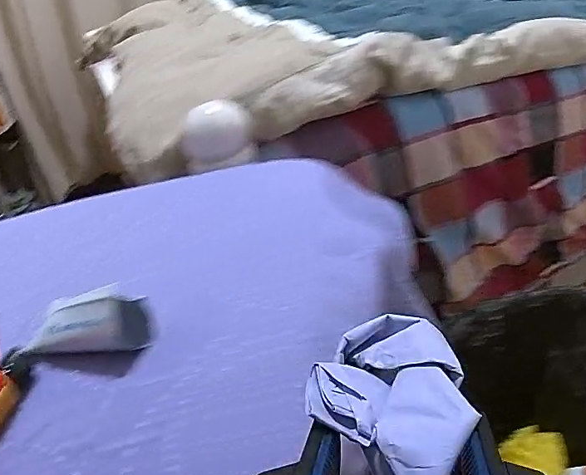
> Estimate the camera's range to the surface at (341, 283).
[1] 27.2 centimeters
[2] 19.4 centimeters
1
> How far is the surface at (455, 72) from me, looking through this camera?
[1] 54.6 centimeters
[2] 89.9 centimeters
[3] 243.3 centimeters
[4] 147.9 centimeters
1
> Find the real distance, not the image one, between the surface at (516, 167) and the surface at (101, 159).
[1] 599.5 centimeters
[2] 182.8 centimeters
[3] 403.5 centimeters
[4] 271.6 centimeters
2
